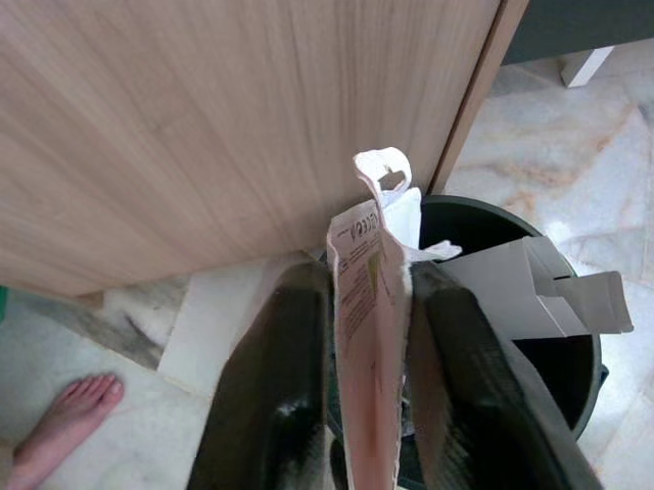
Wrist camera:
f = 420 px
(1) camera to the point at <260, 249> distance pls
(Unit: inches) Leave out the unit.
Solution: 24.7
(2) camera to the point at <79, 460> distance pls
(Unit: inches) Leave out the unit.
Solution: 25.7
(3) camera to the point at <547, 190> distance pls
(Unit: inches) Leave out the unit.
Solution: 30.6
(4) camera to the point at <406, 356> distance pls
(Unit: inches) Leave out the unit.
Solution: 3.4
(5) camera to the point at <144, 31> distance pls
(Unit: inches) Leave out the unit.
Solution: 9.4
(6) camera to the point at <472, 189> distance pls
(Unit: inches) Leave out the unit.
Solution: 30.8
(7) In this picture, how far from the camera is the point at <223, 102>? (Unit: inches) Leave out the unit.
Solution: 12.2
